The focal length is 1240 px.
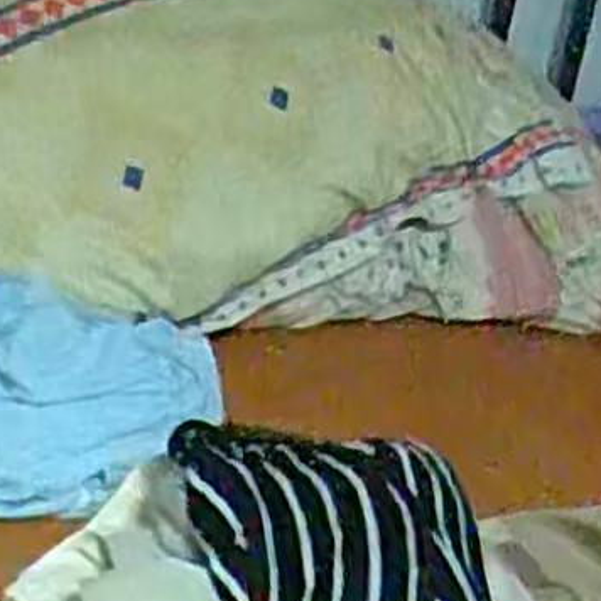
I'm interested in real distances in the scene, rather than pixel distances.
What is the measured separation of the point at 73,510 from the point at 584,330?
1.907 ft

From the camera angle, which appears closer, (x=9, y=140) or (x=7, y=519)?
(x=7, y=519)

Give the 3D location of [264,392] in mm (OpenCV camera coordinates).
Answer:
(-33, 82, 1110)

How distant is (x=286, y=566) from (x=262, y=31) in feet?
1.731

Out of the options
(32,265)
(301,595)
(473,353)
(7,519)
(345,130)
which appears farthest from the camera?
(473,353)

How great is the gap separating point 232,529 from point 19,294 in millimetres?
283

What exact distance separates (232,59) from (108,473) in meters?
0.386

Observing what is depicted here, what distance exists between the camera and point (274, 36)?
1044mm

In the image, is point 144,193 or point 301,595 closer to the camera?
point 301,595

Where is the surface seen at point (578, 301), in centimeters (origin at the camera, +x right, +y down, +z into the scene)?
(26.0, 0.1, 118.9)

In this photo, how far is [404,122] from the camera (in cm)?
111.0

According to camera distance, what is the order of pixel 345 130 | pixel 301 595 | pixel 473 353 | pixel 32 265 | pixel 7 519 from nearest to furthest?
pixel 301 595 → pixel 7 519 → pixel 32 265 → pixel 345 130 → pixel 473 353

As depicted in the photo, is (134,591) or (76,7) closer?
(134,591)

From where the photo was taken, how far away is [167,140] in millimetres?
995

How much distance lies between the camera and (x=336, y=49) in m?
1.060

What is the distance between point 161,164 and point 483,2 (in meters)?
0.819

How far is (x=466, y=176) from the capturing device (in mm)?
1157

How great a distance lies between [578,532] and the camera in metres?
0.879

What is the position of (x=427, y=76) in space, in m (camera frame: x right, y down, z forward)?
(0.114, -0.202, 1.130)

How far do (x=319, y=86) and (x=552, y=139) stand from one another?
0.284m

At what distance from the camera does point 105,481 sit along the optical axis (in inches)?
32.35

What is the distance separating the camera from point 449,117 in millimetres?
1148

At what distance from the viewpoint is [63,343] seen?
0.861 m
